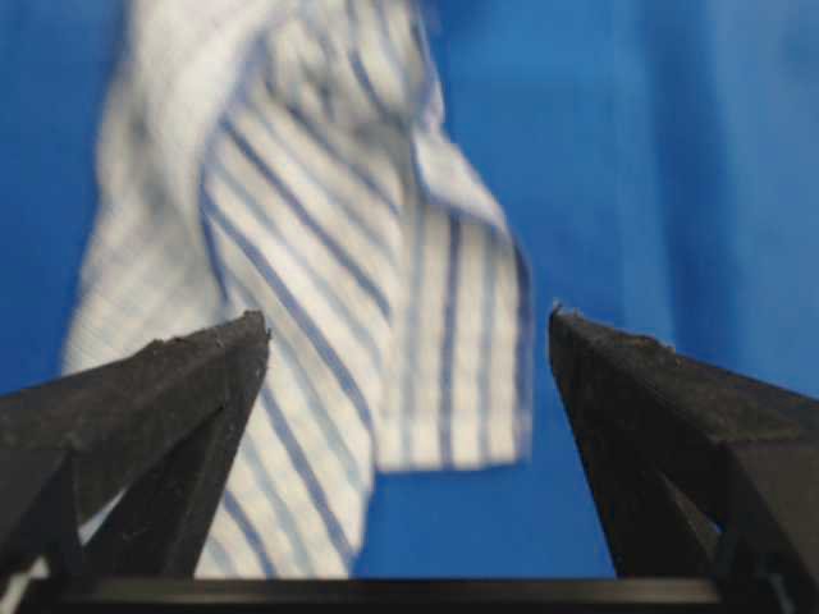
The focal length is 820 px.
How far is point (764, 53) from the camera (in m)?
0.34
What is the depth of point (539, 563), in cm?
27.8
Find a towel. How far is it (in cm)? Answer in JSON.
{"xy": [283, 178], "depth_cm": 31.5}
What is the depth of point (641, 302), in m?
0.31
